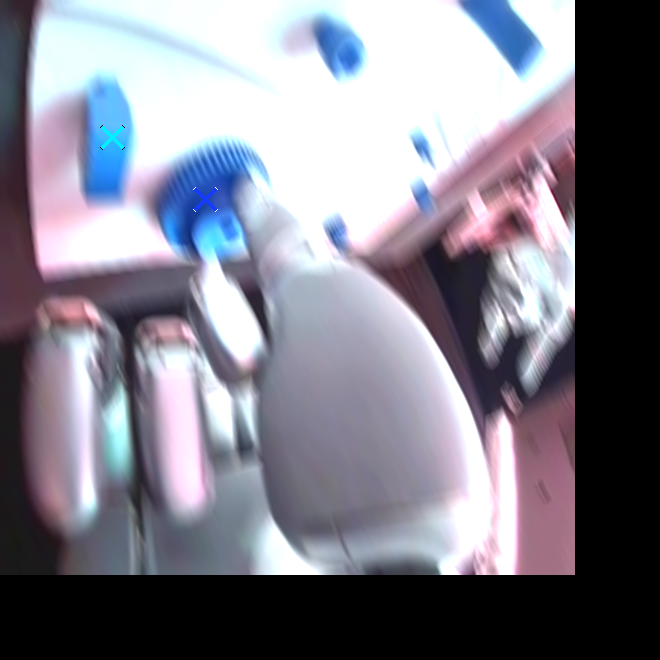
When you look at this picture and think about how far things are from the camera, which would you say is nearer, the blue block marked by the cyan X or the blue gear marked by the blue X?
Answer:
the blue block
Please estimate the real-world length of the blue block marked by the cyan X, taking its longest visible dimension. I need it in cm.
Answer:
3.1 centimetres
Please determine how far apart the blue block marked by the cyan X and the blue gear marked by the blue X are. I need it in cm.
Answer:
6.0 centimetres
